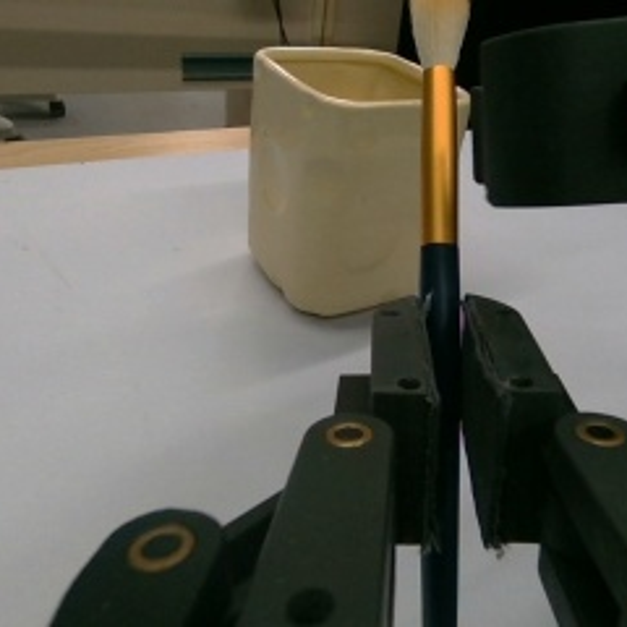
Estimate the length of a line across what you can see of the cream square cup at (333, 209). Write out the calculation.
Actual span ~ 13.2 cm
Opposite edges: (332, 315), (336, 48)
Span in the image = sqrt((336 - 332)**2 + (315 - 48)**2) = 267 px
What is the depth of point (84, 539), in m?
0.175
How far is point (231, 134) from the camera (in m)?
0.508
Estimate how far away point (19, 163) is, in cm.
40.1
